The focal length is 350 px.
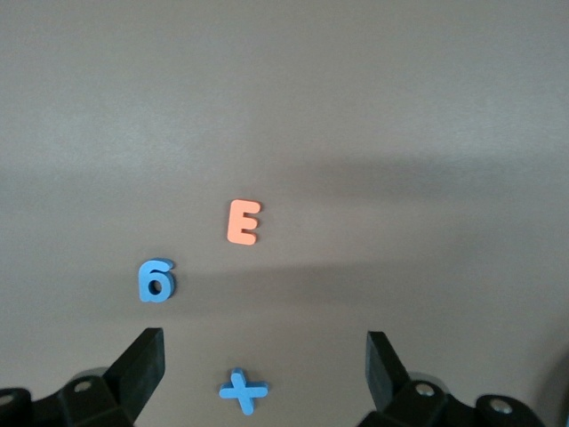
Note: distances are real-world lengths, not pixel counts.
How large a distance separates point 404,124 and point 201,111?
145mm

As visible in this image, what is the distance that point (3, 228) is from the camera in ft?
0.83

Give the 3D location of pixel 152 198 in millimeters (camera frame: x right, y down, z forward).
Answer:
(-99, -14, 252)

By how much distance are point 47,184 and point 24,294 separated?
0.09m

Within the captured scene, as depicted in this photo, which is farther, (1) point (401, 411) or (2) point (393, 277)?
(2) point (393, 277)

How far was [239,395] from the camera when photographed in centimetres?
27.0

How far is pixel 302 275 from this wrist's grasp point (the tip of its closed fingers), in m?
0.10

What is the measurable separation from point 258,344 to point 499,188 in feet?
0.72

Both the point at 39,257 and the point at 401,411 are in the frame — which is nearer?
the point at 401,411

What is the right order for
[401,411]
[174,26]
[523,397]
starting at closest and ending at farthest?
1. [401,411]
2. [174,26]
3. [523,397]

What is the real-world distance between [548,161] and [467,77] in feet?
0.29

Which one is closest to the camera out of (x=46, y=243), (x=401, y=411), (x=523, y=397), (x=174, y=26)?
(x=401, y=411)

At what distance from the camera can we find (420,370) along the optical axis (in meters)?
0.28

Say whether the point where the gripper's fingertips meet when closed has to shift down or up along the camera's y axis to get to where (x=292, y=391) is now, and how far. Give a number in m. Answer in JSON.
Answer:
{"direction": "down", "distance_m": 0.080}

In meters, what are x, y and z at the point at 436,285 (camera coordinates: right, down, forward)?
(0.115, 0.052, 0.265)

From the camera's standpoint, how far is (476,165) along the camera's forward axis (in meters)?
0.25

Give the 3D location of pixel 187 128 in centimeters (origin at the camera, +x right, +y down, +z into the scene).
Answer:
(-7.1, -6.3, 24.4)

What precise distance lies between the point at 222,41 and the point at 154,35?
0.05m

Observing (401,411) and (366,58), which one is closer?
(401,411)

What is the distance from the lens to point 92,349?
270 mm

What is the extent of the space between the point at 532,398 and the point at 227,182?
30.5 cm

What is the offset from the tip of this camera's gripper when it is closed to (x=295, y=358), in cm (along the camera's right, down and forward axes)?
(1.7, 5.0, 11.0)

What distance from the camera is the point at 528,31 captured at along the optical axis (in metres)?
0.24

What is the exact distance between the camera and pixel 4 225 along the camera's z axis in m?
0.25

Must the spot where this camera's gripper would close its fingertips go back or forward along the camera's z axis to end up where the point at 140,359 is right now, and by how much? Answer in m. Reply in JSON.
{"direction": "back", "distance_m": 0.038}

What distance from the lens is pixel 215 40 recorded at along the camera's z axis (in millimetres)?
234

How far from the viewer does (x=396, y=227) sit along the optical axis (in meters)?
0.26
